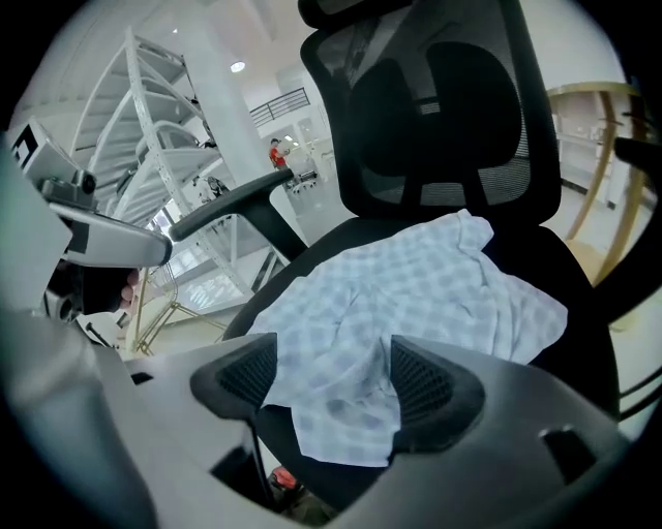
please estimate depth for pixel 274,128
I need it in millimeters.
Somewhere near 4296 millimeters.
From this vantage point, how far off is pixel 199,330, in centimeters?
The depth is 89.7 centimeters.
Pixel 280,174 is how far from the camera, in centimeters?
Approximately 26.1 centimeters.
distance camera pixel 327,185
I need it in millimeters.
That's 2606 millimeters.
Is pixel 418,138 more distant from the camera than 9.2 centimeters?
Yep.
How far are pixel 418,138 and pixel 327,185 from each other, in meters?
2.654 meters or so.
